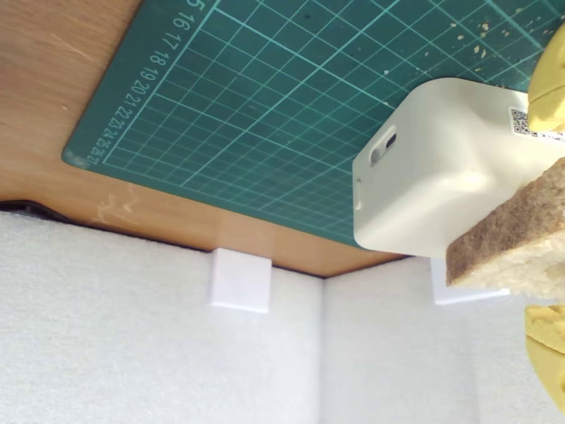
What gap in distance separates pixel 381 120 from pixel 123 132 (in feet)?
0.55

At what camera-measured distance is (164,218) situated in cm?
43.8

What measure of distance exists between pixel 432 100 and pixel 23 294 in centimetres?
38.5

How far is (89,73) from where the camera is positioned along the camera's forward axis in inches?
9.86

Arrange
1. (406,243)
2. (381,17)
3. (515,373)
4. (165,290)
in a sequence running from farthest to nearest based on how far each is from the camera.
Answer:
(165,290) → (515,373) → (406,243) → (381,17)

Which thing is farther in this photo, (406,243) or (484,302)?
(484,302)

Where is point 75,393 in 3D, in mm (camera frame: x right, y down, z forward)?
(-190, 167, 408)

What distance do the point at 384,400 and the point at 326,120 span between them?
0.35 metres

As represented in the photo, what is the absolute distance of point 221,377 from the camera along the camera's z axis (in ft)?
1.60

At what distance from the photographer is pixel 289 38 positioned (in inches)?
8.41

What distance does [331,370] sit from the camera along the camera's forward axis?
0.55 m

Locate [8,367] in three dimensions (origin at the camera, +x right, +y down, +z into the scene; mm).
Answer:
(-238, 135, 385)

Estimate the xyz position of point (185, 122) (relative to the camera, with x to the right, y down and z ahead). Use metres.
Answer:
(-0.062, -0.057, 0.282)

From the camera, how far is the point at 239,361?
0.51 metres

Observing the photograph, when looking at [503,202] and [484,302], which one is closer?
[503,202]

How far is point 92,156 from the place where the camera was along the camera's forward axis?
327 mm

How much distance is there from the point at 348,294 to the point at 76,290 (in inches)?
12.41

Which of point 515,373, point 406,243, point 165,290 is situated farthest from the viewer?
point 165,290

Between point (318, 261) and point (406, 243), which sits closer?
point (406, 243)

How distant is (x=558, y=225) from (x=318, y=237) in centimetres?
29.2

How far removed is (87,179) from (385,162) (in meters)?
0.25

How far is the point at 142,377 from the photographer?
1.455 feet

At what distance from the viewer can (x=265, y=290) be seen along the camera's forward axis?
1.769 feet
